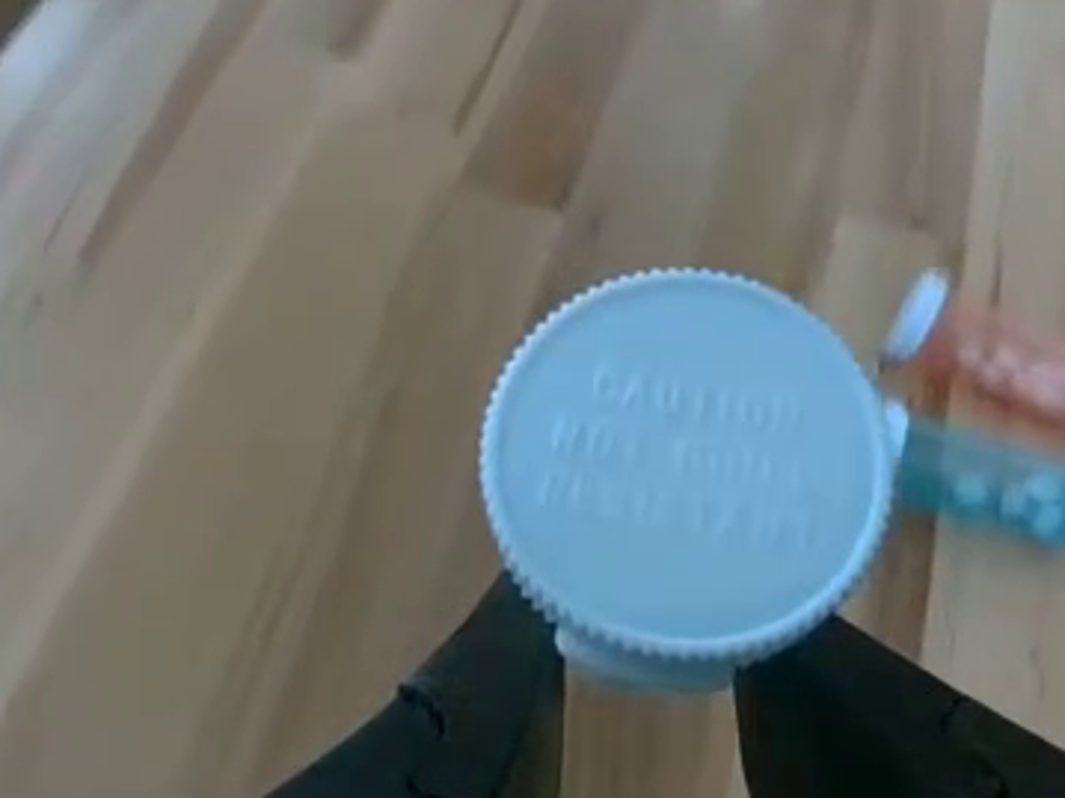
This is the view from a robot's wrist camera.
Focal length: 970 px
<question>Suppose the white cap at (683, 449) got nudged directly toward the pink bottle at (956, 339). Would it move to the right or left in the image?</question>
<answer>right</answer>
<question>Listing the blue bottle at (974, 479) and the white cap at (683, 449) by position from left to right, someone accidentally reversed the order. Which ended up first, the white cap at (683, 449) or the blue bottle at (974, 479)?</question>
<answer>the blue bottle</answer>
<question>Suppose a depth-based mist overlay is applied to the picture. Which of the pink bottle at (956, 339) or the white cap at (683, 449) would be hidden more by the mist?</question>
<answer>the pink bottle</answer>
